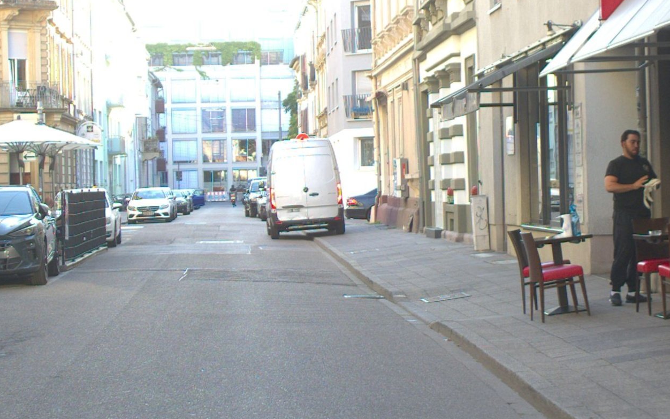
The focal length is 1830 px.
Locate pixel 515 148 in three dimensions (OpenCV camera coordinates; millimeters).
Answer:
(3099, -1046, 31682)

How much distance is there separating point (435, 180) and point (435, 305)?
71.2 ft

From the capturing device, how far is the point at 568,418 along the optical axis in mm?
11793

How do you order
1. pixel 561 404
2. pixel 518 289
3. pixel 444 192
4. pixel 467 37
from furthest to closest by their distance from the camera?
pixel 444 192, pixel 467 37, pixel 518 289, pixel 561 404

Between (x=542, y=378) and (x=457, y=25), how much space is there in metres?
23.4

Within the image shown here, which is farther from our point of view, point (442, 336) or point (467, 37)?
point (467, 37)

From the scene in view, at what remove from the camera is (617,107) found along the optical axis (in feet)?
76.0

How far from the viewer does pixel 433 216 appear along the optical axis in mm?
44187

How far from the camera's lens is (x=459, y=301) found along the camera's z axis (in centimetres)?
2289

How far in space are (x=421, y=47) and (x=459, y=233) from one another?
8938 millimetres

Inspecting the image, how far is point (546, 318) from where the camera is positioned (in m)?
18.0

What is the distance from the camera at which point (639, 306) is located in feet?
60.7

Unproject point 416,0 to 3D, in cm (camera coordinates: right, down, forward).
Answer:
(219, -563, 4974)

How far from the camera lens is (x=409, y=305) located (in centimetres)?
2354

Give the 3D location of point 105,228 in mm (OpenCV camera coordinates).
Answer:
(-4754, 401, 37803)

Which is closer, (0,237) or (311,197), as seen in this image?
(0,237)

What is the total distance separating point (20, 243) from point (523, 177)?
27.1 ft

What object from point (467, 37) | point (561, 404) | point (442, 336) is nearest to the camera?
point (561, 404)

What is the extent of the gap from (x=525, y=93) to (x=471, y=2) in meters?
7.15

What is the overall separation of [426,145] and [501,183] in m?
14.5

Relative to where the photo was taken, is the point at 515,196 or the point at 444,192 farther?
the point at 444,192

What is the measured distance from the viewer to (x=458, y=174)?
39.3 m

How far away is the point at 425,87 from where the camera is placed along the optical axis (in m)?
47.3
